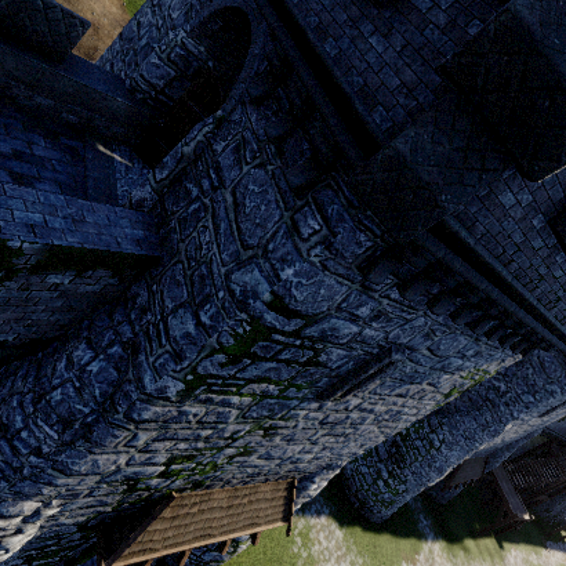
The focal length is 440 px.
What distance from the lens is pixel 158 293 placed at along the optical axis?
7006 mm

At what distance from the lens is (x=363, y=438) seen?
13.0 m

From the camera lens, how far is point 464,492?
33506 millimetres

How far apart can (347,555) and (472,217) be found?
22010mm

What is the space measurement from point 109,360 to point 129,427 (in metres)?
1.06

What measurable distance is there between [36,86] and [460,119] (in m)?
7.69

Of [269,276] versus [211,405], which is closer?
[269,276]

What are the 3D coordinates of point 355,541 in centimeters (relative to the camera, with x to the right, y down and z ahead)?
(377, 1272, 2276)

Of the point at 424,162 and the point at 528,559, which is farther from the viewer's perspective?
the point at 528,559

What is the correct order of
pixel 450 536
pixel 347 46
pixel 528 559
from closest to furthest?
pixel 347 46 → pixel 450 536 → pixel 528 559

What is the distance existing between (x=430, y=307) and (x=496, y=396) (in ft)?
57.7

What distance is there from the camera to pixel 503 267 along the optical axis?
5.62 meters

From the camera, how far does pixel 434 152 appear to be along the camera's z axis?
3.88m

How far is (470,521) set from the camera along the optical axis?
3151cm

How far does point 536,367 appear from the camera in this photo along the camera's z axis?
20.4 m

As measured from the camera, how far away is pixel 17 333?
7264 millimetres

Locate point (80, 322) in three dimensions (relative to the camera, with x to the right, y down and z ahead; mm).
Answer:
(-3216, 595, 7824)

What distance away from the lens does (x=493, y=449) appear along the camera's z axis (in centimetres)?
2733

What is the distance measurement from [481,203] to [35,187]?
697 cm

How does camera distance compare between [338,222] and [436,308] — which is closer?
[338,222]

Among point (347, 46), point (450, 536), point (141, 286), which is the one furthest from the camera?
point (450, 536)

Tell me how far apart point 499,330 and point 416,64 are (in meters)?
6.58

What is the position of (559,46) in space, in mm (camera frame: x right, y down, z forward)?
(2136, -1828, 3008)
